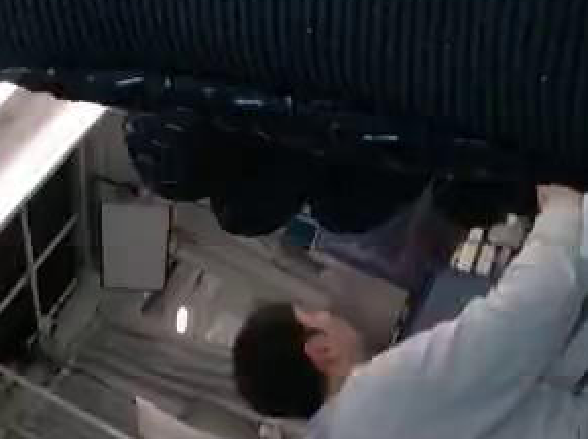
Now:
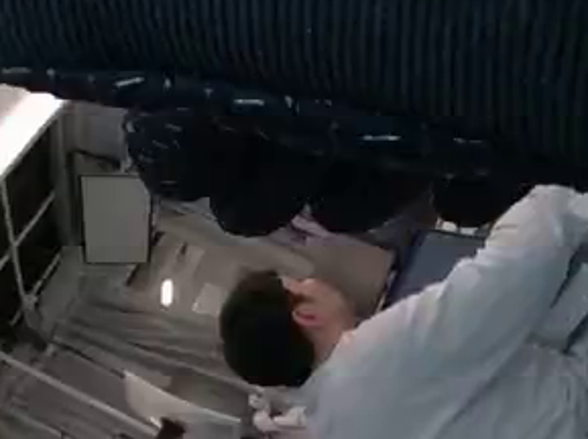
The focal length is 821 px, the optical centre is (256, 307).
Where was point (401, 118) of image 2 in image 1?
on the gripper
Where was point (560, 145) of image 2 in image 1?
on the gripper
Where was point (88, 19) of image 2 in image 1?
on the gripper
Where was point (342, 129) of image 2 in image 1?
on the gripper
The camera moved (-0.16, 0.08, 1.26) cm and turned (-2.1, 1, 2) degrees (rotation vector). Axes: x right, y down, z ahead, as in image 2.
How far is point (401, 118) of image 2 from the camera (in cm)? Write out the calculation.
Same point in image 1: it moves with the camera, so can't triangulate
Depth by eye: about 7.2 cm
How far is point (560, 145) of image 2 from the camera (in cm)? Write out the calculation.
Same point in image 1: it moves with the camera, so can't triangulate
Depth by eye: about 6.9 cm
